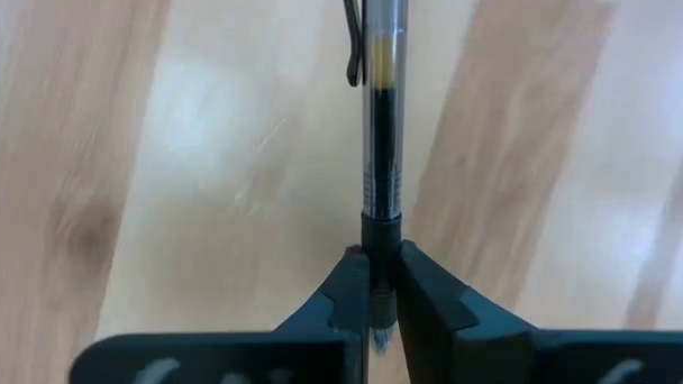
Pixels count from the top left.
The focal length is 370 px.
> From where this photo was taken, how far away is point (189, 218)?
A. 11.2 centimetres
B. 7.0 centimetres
A
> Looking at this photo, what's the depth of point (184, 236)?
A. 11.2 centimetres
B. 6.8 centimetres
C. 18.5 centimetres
A
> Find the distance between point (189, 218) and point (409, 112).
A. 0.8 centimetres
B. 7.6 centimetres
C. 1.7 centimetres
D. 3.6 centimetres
B
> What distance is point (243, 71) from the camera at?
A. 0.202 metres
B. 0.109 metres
B
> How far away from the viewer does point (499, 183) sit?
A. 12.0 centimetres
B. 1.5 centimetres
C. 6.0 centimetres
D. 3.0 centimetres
A
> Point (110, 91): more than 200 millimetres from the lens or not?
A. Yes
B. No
B
